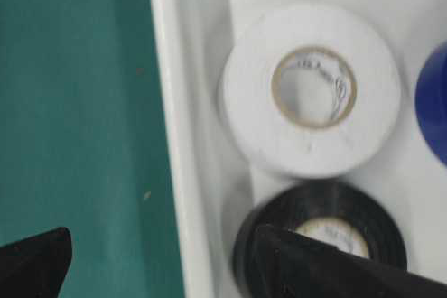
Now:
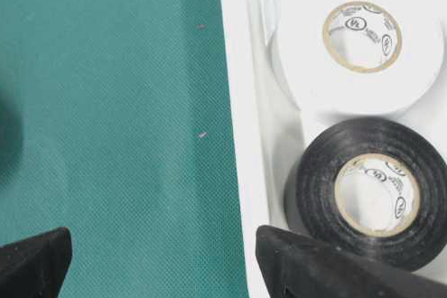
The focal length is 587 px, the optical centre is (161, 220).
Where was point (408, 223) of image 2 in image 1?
hidden
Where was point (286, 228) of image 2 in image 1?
[236, 292]
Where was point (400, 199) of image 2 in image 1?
hidden
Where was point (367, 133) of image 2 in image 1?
[318, 197]
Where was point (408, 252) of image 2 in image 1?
out of view
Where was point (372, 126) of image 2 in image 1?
[323, 190]
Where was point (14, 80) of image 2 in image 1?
out of view
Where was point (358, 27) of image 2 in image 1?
[311, 66]
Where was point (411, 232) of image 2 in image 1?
out of view
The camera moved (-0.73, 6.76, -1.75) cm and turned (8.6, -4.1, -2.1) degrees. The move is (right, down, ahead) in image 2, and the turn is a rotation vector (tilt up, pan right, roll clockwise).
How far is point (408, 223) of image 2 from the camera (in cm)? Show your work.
Match in image 1: hidden, so can't triangulate
Depth ≈ 24.7 cm
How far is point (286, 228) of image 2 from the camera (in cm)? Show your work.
Match in image 1: (236, 292)
Lens distortion: small
Corrected for the turn = (236, 292) rotated by (-8.6, 4.1, 2.1) degrees = (278, 389)
Shift in y = 389 − 228 = 161 px
Pixels from centre = 389 − 220 = 169 px
Depth = (focal length × move down − pixels from centre × move ahead) / shift = (587 × 6.76 − 169 × (-1.75)) / 161 = (3968.12 − (-295.75)) / 161 = 4263.87 / 161 = 26.5 cm
